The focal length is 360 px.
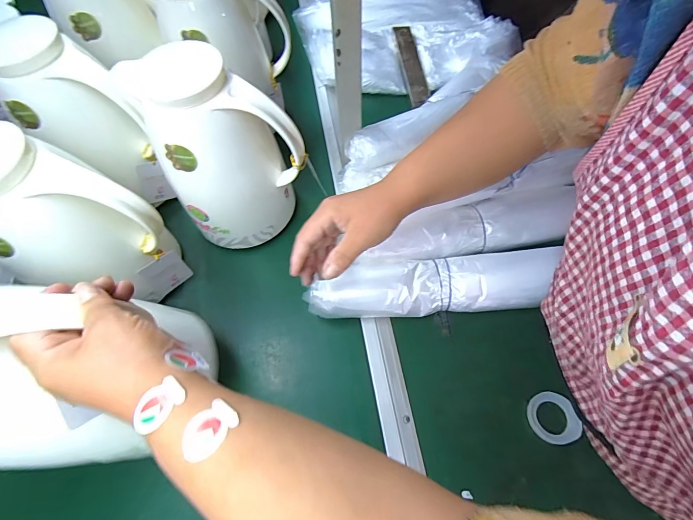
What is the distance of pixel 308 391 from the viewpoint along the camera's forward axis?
0.464m

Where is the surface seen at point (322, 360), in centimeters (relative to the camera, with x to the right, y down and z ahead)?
(-3.3, 13.7, 48.3)

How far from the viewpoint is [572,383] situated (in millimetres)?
381

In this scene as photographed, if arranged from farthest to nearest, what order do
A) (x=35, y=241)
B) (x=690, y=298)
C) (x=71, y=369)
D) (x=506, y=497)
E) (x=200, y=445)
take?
(x=506, y=497) → (x=35, y=241) → (x=71, y=369) → (x=200, y=445) → (x=690, y=298)

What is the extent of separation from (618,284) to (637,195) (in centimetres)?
6.1

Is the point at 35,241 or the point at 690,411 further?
the point at 35,241

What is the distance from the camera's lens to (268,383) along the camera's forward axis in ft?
1.534

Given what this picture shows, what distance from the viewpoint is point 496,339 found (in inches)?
18.76

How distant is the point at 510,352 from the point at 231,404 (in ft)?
1.261

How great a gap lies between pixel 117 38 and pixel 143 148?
0.190 m

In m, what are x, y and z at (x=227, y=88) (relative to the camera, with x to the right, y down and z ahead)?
(-0.124, -0.180, 0.374)

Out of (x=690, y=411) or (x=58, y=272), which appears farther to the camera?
(x=58, y=272)

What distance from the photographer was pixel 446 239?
0.494m

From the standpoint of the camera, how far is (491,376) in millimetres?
462

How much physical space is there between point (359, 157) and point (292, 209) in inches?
5.06

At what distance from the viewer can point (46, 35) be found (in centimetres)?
41.4

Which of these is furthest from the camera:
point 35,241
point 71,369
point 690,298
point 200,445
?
point 35,241

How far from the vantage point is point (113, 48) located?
55.4 cm

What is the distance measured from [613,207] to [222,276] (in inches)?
18.88

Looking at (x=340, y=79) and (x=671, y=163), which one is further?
(x=340, y=79)

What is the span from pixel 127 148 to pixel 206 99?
22.4cm

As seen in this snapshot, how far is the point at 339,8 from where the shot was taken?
14.81 inches

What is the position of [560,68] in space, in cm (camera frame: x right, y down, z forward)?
(18.4, -16.5, 30.7)
